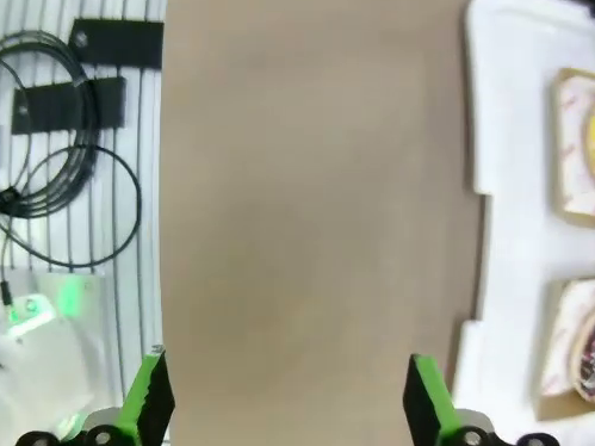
point (x=302, y=212) camera range: 33.2 cm
distance from camera to point (x=270, y=377): 34.1 cm
point (x=270, y=377)–point (x=302, y=212) distance: 13.7 cm
